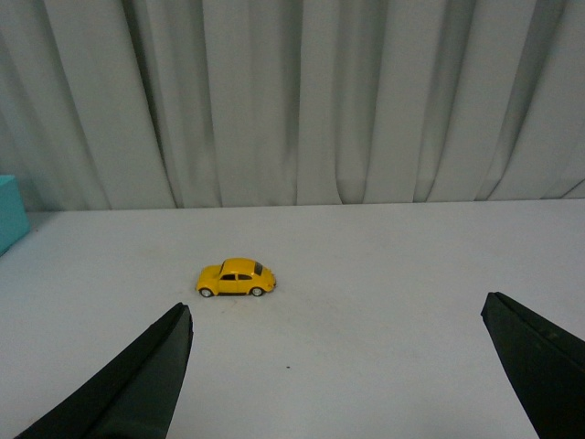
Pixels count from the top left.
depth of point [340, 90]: 22.3 inches
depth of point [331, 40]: 20.3 inches
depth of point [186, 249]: 23.0 inches
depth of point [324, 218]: 25.8 inches
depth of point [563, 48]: 20.9 inches
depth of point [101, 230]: 25.3 inches
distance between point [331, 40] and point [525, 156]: 15.5 inches
